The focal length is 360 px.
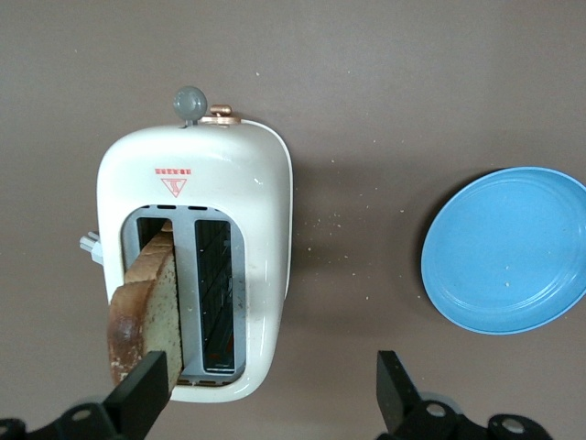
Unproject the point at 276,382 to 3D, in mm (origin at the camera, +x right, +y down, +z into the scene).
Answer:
(-26, 215, 480)

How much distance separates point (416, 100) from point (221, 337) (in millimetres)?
302

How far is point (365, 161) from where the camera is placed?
0.39 meters

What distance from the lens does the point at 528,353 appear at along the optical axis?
0.45 metres

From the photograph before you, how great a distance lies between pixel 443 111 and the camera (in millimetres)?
369

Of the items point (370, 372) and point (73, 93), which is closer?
point (73, 93)

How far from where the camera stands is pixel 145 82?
37.1 cm

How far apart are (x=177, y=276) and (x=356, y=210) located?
0.713ft

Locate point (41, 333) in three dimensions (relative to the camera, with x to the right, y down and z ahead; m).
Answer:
(-0.340, 0.146, 0.470)

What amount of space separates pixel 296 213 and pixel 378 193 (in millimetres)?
95

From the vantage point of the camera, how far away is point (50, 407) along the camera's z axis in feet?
1.66

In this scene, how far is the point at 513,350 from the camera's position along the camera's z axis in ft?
1.48

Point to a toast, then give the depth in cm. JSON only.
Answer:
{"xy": [146, 309], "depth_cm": 21.1}

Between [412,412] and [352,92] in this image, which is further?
[352,92]

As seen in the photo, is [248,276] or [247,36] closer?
[248,276]

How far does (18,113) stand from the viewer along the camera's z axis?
0.39 m

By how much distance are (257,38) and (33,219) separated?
33.6 cm

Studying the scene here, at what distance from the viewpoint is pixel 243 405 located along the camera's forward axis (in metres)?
0.49
